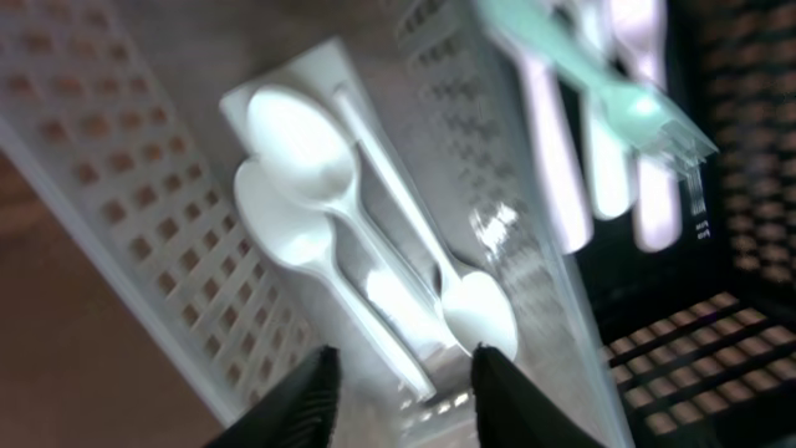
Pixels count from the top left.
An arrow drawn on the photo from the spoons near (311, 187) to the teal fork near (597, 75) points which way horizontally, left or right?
right
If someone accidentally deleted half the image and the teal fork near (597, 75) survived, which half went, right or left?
left
